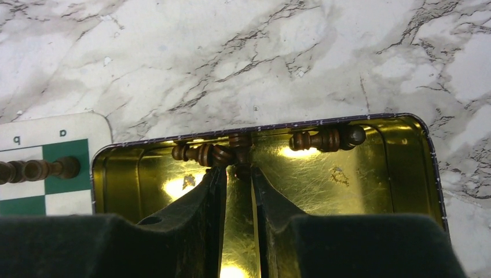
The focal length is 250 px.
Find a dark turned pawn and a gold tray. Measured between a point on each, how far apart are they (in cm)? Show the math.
Dark turned pawn: at (322, 141), depth ≈ 15.1 cm
Gold tray: at (374, 179), depth ≈ 16.6 cm
Gap across the image ≈ 4.6 cm
Depth gap = 16.6 − 15.1 = 1.5 cm
Total distance = √(gap across the image² + depth gap²) = √(4.6² + 1.5²) = 4.8 cm
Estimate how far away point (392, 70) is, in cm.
17.3
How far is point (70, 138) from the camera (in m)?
0.19
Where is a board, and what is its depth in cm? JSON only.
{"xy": [70, 135], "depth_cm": 18.7}
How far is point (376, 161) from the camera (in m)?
0.17
